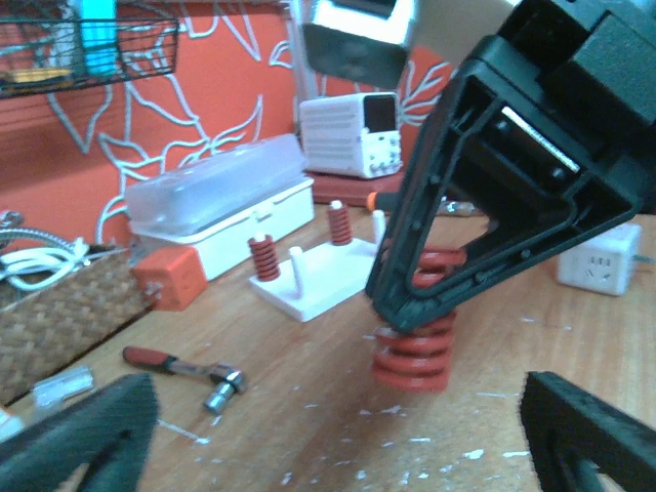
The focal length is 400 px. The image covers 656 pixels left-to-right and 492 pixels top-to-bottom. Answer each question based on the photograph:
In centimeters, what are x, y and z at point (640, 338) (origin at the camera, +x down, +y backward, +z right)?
(7.2, -32.6, 25.2)

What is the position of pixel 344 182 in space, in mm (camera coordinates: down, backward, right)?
(-125, -736, 18)

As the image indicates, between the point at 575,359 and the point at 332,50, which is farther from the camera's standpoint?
the point at 575,359

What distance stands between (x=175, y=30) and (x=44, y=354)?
37.6cm

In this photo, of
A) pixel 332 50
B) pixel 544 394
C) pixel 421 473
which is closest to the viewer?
pixel 544 394

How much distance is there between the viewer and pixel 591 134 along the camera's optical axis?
0.112 metres

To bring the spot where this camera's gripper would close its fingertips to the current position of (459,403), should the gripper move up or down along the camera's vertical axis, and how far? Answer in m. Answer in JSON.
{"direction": "down", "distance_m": 0.080}

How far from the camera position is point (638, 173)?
0.371 feet

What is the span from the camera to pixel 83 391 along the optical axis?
369 millimetres

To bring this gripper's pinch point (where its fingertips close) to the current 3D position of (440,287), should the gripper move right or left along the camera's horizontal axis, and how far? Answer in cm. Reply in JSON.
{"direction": "right", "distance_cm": 3.3}

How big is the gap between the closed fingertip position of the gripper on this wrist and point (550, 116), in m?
0.094

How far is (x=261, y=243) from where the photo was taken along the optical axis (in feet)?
1.545

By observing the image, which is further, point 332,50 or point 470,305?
point 470,305

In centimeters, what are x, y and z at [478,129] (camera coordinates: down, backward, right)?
(-3.5, -11.5, 4.1)

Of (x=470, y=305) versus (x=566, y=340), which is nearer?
(x=566, y=340)

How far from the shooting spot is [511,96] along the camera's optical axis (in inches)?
4.34

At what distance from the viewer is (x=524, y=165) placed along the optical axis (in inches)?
4.75

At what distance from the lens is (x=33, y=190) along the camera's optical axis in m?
0.527

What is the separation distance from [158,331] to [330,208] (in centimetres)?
25.8

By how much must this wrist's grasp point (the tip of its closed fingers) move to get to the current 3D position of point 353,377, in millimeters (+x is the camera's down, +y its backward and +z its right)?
(74, -243, 15)

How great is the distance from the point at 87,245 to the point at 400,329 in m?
0.456

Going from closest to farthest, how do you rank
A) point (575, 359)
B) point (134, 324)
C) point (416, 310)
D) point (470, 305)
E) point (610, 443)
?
1. point (610, 443)
2. point (416, 310)
3. point (575, 359)
4. point (470, 305)
5. point (134, 324)

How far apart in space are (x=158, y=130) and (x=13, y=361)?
41.4 centimetres

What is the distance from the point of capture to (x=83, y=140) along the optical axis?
56.6cm

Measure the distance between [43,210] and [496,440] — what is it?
1.979 ft

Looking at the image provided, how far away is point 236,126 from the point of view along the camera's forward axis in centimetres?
76.6

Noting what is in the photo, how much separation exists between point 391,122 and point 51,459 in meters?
0.719
